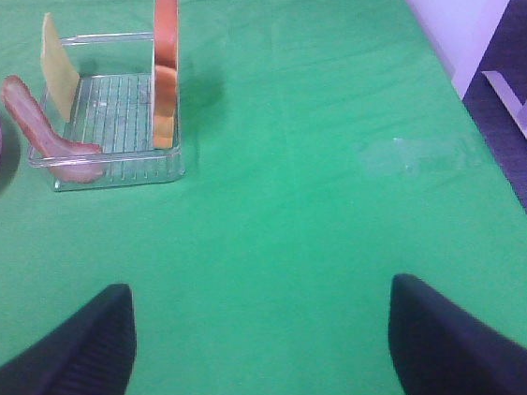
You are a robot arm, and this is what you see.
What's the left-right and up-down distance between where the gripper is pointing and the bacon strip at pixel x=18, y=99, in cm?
Left: 20 centimetres, up: 0 centimetres.
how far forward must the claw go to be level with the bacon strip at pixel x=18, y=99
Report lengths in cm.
About 30 centimetres.
